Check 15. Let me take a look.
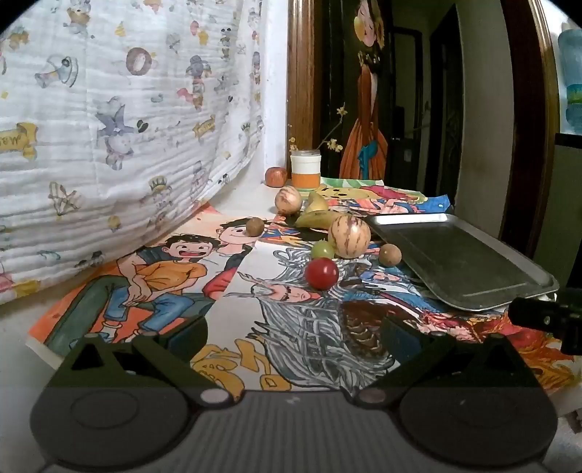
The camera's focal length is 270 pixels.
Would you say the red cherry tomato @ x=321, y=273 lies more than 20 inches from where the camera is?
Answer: no
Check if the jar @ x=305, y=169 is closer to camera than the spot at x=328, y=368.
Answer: no
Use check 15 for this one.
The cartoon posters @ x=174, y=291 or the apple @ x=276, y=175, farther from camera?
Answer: the apple
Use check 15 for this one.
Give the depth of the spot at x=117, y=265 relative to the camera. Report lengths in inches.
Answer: 10.5 inches
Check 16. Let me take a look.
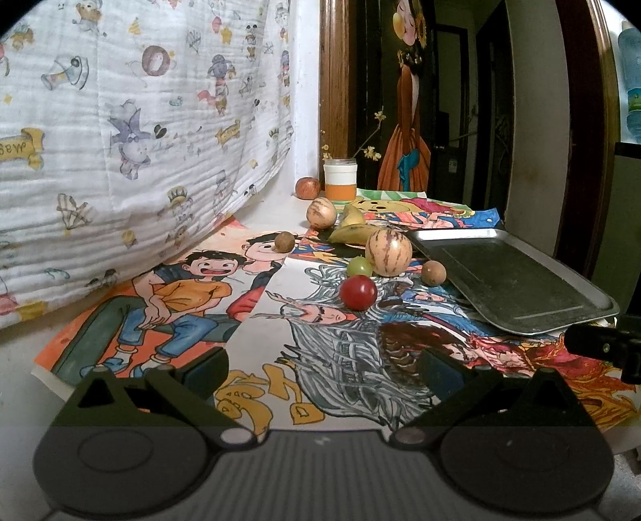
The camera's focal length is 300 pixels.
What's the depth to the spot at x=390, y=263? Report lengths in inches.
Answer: 12.2 inches
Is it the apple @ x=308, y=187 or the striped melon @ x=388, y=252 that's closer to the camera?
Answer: the striped melon
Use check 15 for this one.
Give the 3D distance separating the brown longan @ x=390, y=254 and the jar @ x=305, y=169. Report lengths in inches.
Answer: 18.7 inches
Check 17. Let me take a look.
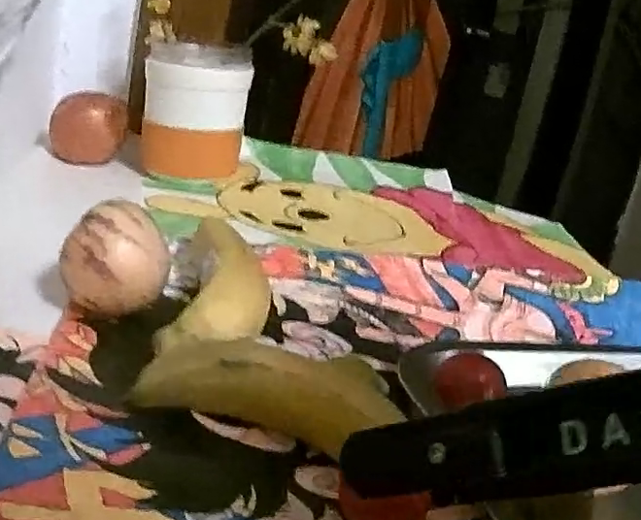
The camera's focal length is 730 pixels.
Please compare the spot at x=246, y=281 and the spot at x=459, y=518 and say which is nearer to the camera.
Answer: the spot at x=459, y=518
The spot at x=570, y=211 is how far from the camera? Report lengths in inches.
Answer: 94.9 inches
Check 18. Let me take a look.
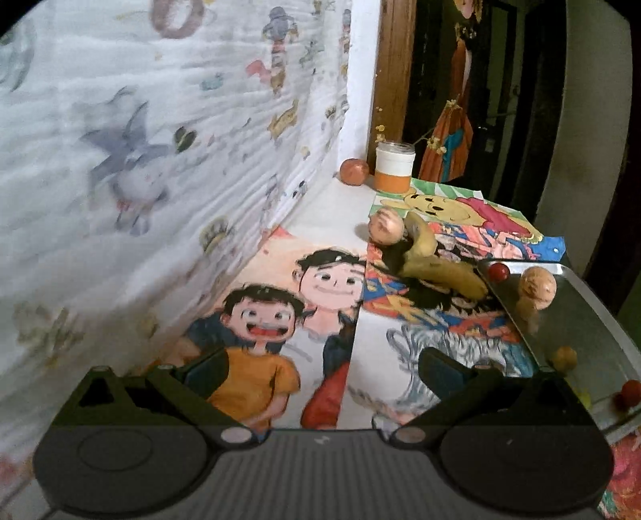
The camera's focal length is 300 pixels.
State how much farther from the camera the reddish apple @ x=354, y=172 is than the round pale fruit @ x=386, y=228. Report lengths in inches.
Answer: 9.1 inches
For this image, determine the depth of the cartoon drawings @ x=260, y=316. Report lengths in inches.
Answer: 10.5 inches
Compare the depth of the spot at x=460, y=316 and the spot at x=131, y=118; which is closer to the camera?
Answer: the spot at x=131, y=118
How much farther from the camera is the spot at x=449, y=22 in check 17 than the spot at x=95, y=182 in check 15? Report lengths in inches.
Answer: 47.5 inches
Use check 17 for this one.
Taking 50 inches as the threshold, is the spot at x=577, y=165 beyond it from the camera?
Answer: yes
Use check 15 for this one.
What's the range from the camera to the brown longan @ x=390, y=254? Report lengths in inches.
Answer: 11.8 inches
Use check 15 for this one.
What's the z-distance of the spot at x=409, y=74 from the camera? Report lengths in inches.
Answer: 81.4 inches
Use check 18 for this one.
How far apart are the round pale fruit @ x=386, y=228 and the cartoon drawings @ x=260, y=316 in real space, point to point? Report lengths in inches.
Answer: 8.2 inches
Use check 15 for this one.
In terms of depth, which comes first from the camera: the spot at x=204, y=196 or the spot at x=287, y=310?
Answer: the spot at x=287, y=310
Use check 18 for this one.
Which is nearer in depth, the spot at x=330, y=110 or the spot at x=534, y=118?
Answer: the spot at x=330, y=110
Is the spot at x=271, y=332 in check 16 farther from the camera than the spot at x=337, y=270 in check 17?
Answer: no
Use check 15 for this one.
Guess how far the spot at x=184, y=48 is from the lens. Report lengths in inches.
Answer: 10.4 inches
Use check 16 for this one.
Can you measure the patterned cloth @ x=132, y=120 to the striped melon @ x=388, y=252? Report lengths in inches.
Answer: 11.3 inches
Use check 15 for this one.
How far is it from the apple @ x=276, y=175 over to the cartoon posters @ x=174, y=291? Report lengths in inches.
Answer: 22.0 inches
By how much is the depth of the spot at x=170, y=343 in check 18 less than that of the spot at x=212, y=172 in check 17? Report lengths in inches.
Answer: 14.8 inches
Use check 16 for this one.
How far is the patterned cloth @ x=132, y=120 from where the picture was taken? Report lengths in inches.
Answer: 8.0 inches
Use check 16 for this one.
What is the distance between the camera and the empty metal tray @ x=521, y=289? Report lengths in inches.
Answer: 11.7 inches
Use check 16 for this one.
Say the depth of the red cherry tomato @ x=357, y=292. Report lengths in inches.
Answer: 9.8 inches
